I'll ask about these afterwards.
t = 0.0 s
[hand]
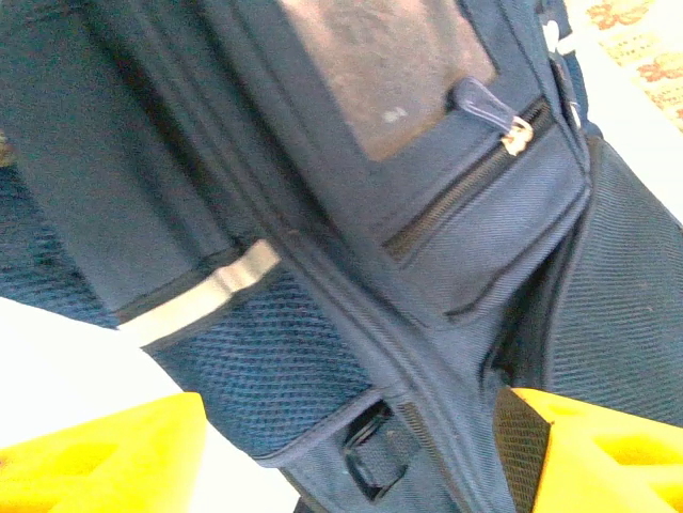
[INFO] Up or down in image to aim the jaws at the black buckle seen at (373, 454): down
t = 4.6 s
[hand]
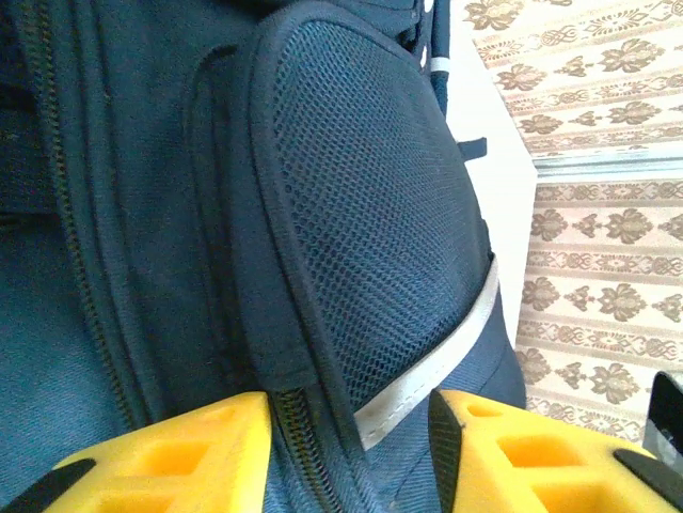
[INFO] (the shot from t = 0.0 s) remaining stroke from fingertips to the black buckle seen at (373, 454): 5.1 cm
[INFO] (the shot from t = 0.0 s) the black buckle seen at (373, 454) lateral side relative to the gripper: right
